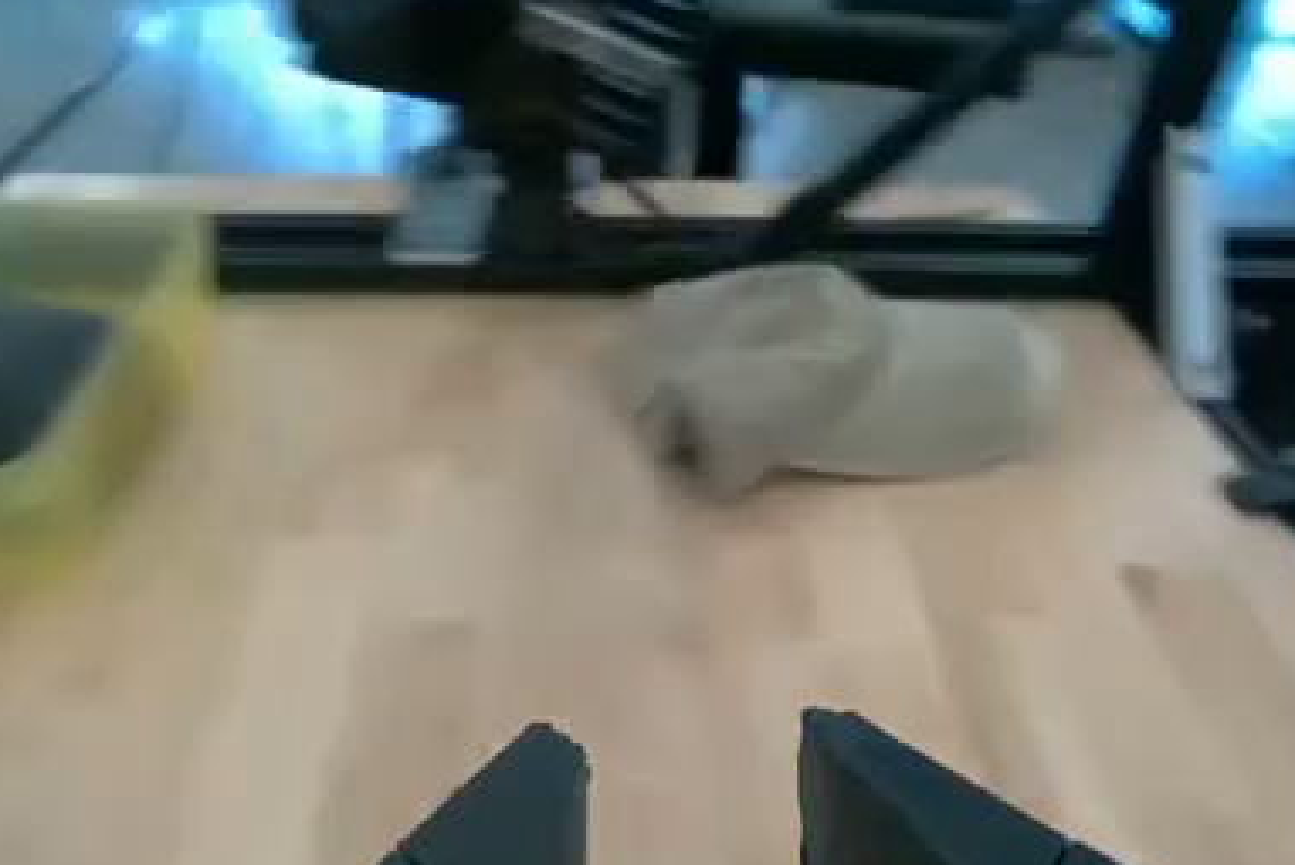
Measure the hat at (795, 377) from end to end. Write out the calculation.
True span ≈ 23.4 cm
Opposite edges: (610, 395), (1055, 352)
Span in pixels = √((1055 - 610)² + (395 - 352)²) = 447 px
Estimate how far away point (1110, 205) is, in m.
0.66
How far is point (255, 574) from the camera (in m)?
0.48
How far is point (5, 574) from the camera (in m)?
0.47
